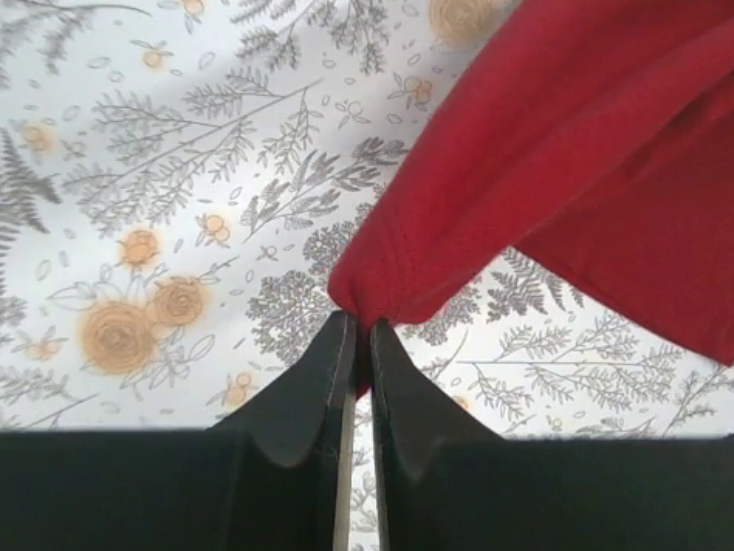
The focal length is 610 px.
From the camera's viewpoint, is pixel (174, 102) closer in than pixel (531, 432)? Yes
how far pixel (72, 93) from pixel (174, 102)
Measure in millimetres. About 55 mm
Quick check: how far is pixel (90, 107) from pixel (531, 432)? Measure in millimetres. About 340 mm
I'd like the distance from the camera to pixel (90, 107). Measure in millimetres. About 331 mm
